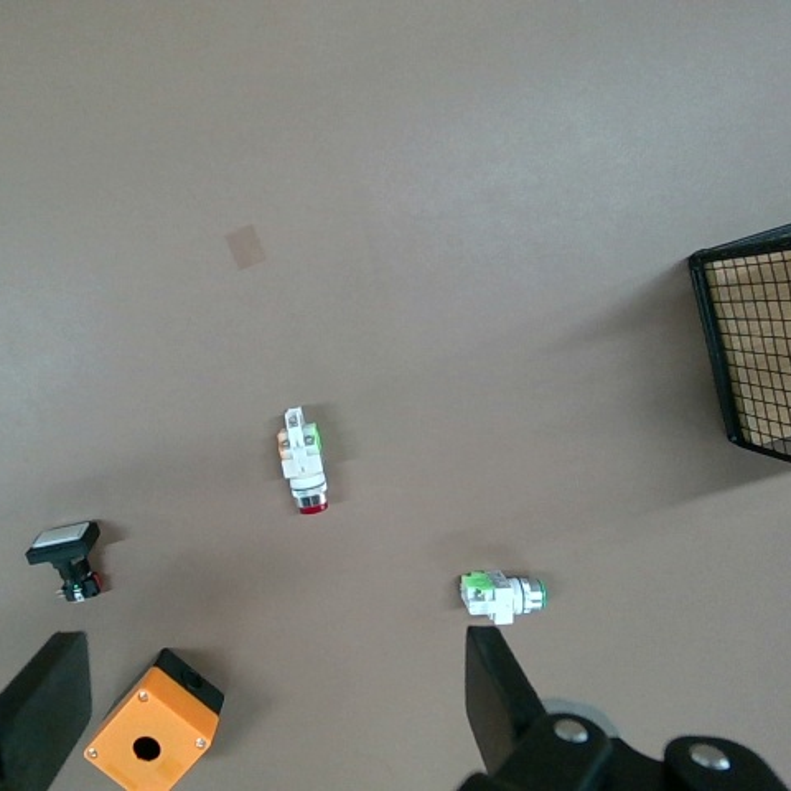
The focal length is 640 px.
[request] The orange box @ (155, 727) is on the left or the right of the end effector?
[reply] Left.
[request] Is the orange box still farther away than 0.1 meters along the line the tool tip is pointing? Yes or no?
[reply] Yes.
[request] Which way in the onboard image, up or down, gets the tool pointing at the orange box?
[reply] Down.
